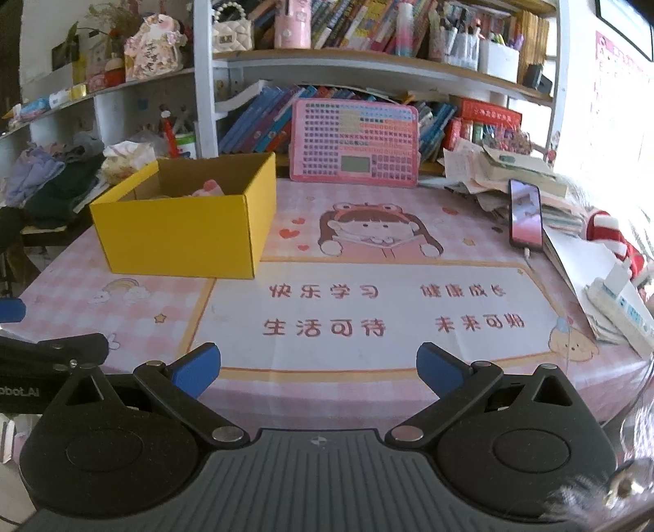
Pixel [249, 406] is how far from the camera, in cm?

About 25 centimeters

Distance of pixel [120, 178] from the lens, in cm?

About 58 centimeters

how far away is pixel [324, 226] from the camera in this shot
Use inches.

About 21 inches

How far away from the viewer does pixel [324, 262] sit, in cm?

About 44 centimeters

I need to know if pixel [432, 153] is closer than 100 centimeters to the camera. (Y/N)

Y

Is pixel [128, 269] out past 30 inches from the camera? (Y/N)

N

